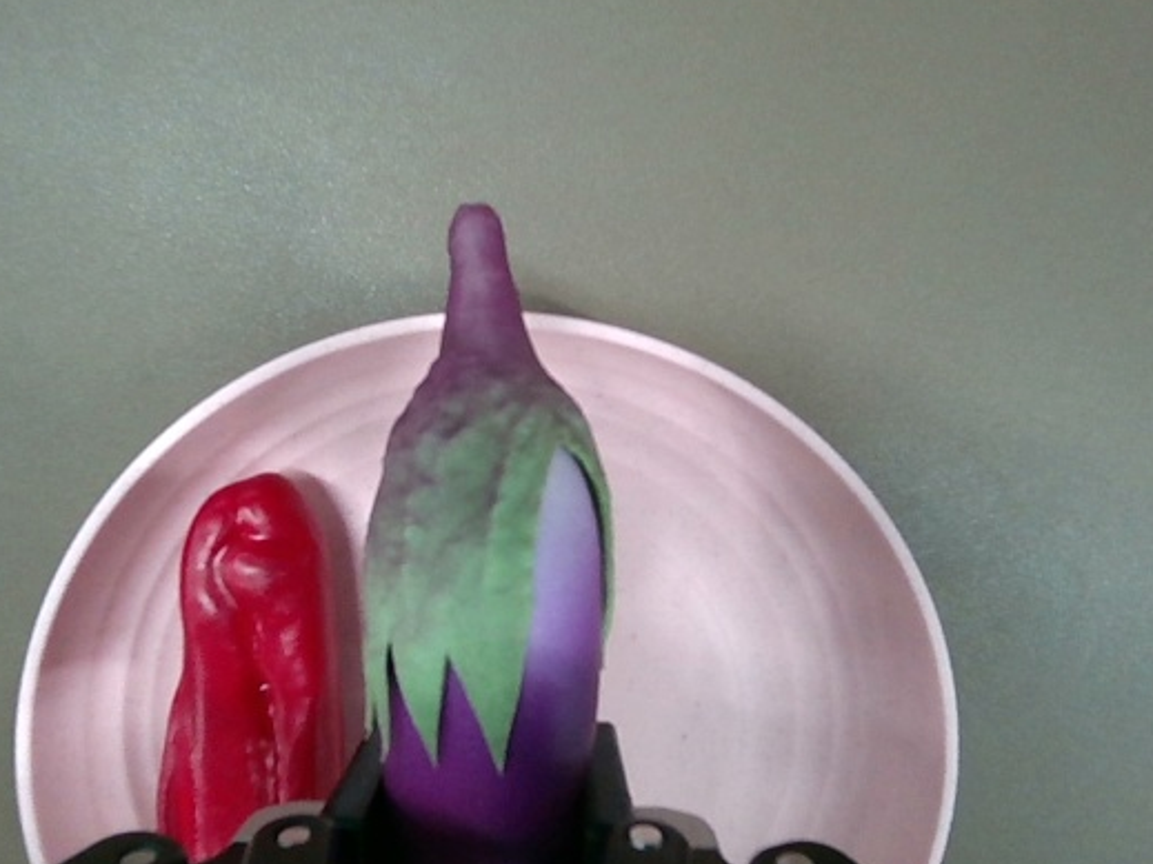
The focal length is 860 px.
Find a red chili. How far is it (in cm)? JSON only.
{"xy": [254, 745], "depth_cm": 17.1}
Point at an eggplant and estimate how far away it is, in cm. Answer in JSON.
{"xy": [489, 523], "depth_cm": 10.8}
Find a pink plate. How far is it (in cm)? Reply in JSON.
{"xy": [776, 680], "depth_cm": 19.9}
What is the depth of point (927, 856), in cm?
18.5
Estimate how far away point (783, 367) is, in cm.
19.5
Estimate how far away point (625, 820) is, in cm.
12.3
